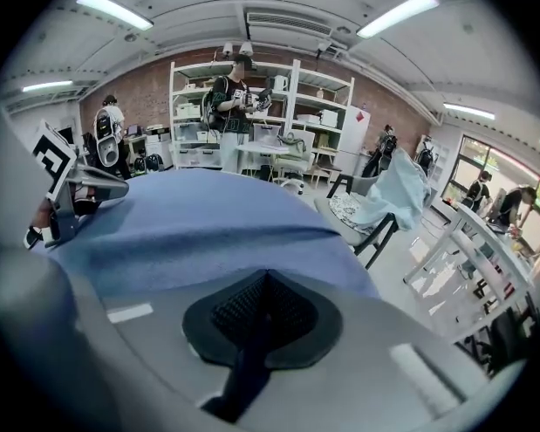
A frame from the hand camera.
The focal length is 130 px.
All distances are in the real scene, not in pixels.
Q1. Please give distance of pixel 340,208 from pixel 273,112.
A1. ~244.0 centimeters

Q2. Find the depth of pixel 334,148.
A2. ~214.4 centimeters

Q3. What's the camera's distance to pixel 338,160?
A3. ~225.7 centimeters

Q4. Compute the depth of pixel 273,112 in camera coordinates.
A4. ~215.8 centimeters

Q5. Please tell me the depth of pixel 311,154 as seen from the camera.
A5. ~181.8 centimeters

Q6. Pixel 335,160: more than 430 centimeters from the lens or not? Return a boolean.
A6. false

